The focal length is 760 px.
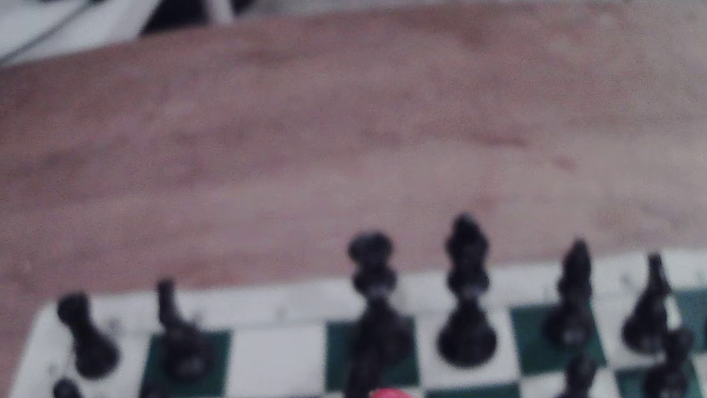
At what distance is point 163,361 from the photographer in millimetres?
294

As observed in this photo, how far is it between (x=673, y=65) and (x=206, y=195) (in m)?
0.315

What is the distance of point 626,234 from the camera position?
1.080 feet

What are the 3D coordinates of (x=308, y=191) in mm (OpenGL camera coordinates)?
(-22, 4, -378)

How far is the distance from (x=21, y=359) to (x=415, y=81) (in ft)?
0.916

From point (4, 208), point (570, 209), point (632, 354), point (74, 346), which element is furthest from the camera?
point (4, 208)

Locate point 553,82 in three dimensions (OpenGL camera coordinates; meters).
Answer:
(0.124, 0.074, -0.443)

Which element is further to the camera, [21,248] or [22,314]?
[21,248]

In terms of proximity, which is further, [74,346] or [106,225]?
[106,225]

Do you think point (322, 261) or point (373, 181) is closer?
point (322, 261)

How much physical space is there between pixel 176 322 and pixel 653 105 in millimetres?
304

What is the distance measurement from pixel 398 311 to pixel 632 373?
0.317 feet

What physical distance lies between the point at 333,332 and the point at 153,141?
19.2 centimetres

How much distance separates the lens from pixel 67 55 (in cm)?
56.6

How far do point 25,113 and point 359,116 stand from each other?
24.4 centimetres

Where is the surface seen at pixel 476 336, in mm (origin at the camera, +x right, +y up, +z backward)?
(46, -51, -274)

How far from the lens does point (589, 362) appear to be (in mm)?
238

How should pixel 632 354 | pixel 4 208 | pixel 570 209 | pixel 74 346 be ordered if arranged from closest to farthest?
1. pixel 632 354
2. pixel 74 346
3. pixel 570 209
4. pixel 4 208

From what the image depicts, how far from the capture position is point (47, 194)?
404 mm

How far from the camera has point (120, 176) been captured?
408mm

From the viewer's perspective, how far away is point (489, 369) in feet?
0.910

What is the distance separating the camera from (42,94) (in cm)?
51.3

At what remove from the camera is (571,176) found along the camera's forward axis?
1.201 feet
